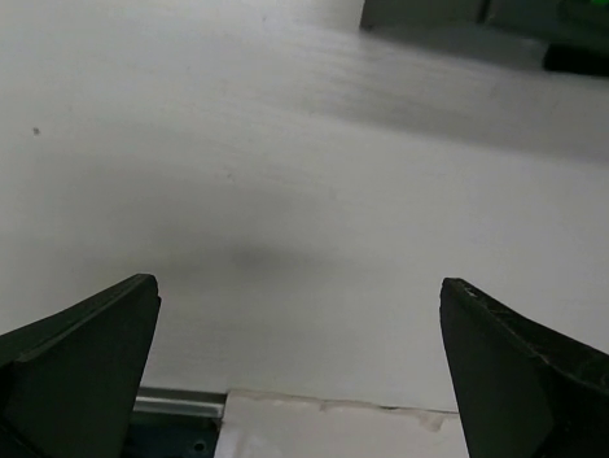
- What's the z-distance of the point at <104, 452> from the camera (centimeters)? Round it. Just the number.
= 12
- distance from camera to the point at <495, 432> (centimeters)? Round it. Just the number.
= 10
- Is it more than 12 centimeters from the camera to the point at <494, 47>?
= yes
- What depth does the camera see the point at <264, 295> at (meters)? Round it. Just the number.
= 0.29
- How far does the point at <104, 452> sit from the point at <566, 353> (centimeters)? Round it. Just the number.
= 10
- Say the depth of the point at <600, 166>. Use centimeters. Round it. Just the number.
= 29
